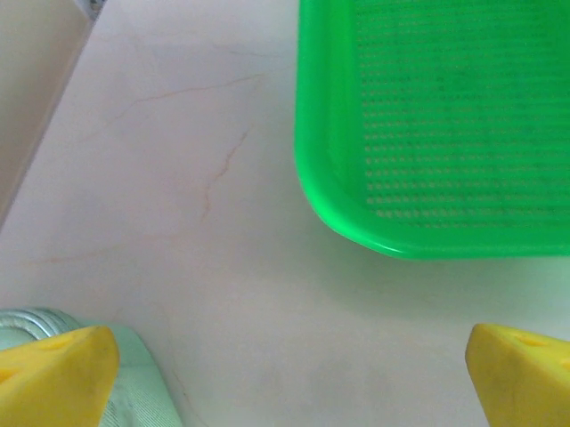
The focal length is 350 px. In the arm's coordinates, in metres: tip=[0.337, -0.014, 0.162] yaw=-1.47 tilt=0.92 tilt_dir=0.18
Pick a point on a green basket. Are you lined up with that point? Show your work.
Green basket: at (432, 132)
Where the gripper would land if it went straight down: (314, 371)
Error right in the image ≈ 0.104 m
Error up in the image ≈ 0.177 m
Image right, in the arm's axes = (cos(yaw), sin(yaw)) = (cos(-1.47), sin(-1.47)) = (0.101, -0.995)
Image up, in the arm's axes = (-sin(yaw), cos(yaw)) = (0.995, 0.101)
Move = error right × image right + error up × image up = 0.104 × (0.101, -0.995) + 0.177 × (0.995, 0.101) = (0.187, -0.086) m
New position = tip + move = (0.337, -0.014) + (0.187, -0.086) = (0.524, -0.100) m
Length of the move = √(0.187² + (-0.086)²) = 0.206 m
Lined up (within 0.02 m)? 0.206 ≥ 0.02, so no
